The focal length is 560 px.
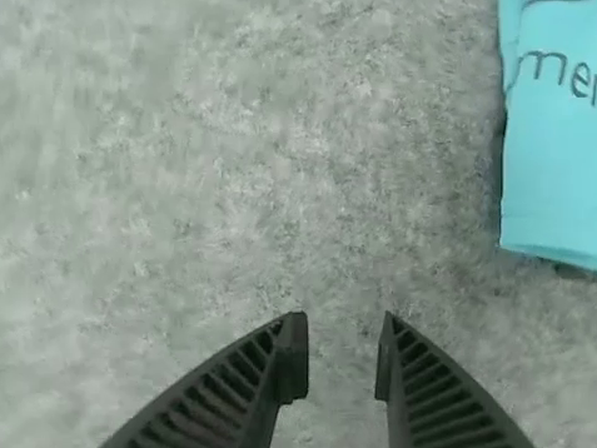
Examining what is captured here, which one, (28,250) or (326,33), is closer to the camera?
(28,250)

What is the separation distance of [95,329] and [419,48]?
0.576 feet

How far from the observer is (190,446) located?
0.089m

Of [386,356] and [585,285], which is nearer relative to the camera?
[386,356]

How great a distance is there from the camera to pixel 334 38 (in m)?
0.247

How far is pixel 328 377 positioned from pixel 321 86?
11.9 cm

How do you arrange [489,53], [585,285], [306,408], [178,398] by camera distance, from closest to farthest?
[178,398] < [306,408] < [585,285] < [489,53]

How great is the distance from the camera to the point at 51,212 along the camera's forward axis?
0.694 feet

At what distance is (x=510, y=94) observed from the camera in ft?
0.693

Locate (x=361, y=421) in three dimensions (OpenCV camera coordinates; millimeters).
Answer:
(22, 70, 197)

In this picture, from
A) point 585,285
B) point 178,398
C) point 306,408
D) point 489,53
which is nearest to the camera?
point 178,398

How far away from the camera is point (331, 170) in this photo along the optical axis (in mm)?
228

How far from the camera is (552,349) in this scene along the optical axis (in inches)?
8.39

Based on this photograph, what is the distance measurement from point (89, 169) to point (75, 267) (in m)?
0.037

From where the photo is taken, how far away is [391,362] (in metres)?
0.114

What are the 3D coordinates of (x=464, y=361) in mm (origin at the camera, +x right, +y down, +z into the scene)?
(63, 52, 208)

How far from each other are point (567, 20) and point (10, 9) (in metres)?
0.217

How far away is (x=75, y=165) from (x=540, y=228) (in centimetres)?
16.8

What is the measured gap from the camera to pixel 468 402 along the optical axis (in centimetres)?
9.7

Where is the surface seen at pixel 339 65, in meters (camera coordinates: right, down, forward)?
(0.018, -0.068, 0.243)

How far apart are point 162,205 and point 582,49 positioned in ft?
0.550

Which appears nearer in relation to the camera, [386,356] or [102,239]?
[386,356]

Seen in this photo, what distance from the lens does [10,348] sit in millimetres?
195
